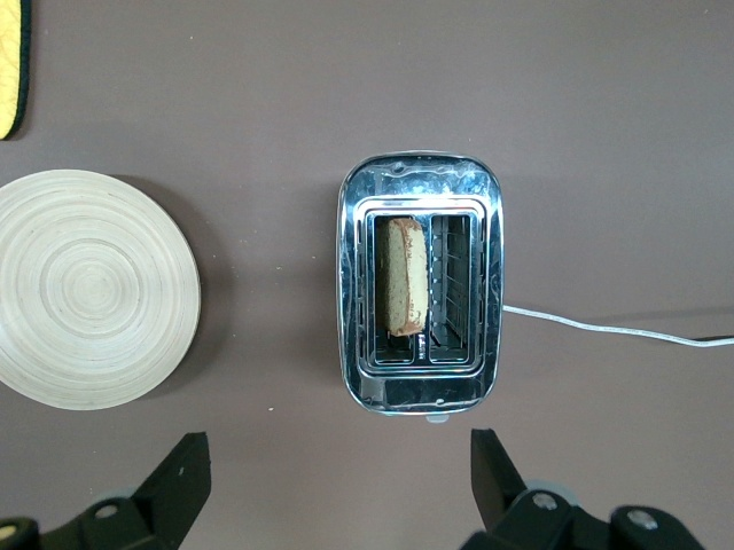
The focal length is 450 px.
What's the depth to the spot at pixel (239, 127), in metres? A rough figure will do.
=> 0.56
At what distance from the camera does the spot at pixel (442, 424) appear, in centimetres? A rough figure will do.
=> 62
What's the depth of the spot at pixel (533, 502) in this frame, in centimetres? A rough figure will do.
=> 10
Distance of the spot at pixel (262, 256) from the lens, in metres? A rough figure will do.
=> 0.58
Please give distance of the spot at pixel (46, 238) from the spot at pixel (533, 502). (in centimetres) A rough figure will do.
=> 64
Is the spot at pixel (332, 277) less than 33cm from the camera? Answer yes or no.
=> No.
